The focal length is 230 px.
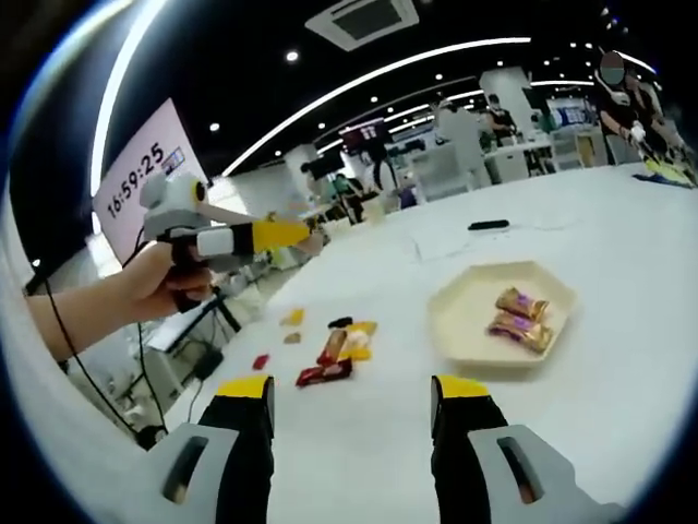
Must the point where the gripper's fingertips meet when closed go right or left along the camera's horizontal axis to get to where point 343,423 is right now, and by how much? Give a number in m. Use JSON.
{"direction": "left", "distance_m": 0.023}

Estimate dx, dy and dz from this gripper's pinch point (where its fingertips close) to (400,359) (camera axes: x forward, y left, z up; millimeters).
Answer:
(166, -54, -66)

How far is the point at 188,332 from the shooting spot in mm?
529

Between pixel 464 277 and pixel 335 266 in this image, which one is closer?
pixel 464 277

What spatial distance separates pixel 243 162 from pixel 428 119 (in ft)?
14.974

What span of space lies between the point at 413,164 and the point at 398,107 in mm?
4405

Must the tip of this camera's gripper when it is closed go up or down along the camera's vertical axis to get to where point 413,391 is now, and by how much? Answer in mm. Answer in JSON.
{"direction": "down", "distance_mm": 86}

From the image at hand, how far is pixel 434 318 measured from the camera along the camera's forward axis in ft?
1.020

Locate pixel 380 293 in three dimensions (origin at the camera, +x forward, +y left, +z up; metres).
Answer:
(0.481, -0.057, -0.047)

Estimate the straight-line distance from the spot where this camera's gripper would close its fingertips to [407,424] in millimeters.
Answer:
138

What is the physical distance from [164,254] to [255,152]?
18.824 ft

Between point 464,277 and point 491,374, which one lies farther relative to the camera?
point 464,277

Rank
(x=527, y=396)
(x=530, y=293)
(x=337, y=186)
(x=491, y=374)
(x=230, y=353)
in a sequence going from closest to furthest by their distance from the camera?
(x=527, y=396) → (x=491, y=374) → (x=530, y=293) → (x=230, y=353) → (x=337, y=186)

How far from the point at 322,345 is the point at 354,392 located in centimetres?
13.9

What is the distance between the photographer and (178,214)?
0.169m

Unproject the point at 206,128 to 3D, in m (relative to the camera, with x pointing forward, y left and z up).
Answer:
(2.683, 2.398, 2.335)

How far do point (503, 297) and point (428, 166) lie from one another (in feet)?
5.350

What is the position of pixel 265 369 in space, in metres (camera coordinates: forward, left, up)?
(0.391, 0.167, -0.189)

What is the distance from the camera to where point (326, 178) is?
392.1 cm

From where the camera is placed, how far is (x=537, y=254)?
33.5cm

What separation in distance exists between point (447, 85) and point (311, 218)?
4.621m

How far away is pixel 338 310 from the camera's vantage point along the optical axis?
0.483 m

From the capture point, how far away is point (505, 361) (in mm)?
186

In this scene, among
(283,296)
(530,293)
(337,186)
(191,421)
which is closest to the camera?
(530,293)

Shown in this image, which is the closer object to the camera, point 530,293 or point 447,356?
point 447,356

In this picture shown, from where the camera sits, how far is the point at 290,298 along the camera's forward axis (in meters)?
0.664

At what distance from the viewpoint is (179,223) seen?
17.1 cm
